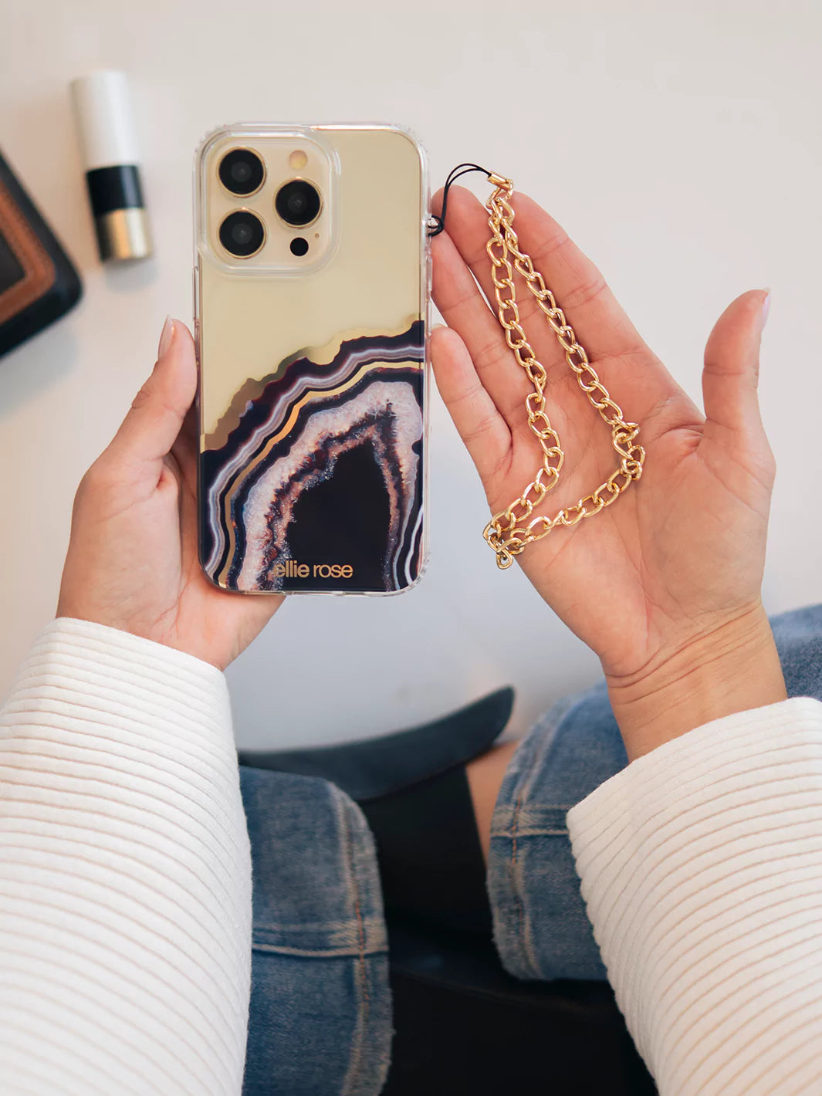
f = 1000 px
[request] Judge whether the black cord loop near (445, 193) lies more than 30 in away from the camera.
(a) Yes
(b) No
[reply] b
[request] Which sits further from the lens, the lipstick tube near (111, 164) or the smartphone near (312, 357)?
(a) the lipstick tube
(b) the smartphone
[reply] a
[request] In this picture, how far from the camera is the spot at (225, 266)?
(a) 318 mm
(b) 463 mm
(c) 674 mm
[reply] a
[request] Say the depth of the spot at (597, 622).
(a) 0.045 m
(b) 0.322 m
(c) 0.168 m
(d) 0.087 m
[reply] b
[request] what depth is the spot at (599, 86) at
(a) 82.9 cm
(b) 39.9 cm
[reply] b
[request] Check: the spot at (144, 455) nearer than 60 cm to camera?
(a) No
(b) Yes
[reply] b
